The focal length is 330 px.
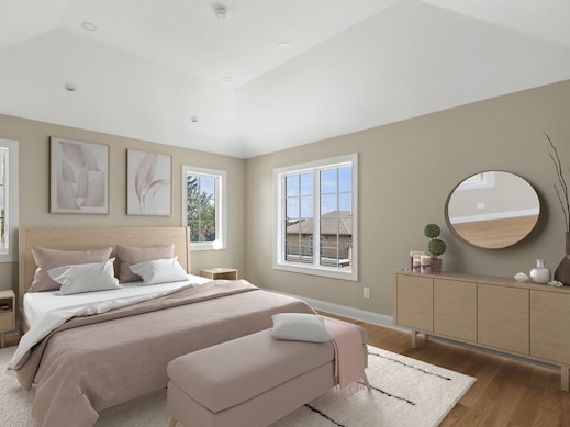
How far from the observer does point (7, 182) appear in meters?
3.35

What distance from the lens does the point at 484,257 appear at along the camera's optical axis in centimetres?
327

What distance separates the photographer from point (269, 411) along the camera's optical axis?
1.71 metres

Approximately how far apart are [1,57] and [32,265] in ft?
6.78

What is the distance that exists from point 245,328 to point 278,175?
3.10 meters

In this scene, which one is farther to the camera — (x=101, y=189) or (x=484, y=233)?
(x=101, y=189)

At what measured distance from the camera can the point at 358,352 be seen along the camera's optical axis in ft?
7.49

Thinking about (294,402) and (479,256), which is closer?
(294,402)

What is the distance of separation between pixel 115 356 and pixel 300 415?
119 centimetres

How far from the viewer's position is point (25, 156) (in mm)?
3460

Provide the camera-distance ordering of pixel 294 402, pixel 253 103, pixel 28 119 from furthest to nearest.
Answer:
pixel 253 103, pixel 28 119, pixel 294 402

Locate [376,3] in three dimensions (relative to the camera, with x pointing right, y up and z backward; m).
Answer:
(0.74, 1.73, -2.80)

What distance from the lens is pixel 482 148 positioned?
3.32m

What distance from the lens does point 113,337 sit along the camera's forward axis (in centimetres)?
195

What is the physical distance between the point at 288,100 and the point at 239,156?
1.69 m

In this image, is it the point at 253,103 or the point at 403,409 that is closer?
the point at 403,409

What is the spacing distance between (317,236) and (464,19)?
2.92m

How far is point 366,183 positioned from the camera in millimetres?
4181

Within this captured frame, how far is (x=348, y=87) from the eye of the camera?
374cm

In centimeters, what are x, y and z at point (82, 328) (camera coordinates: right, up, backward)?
(-135, -77, -207)

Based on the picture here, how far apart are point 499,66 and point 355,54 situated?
125cm

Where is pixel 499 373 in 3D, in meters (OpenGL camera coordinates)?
(1.74, -1.31, -2.78)

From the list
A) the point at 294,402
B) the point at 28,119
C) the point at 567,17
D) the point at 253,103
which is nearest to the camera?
the point at 294,402
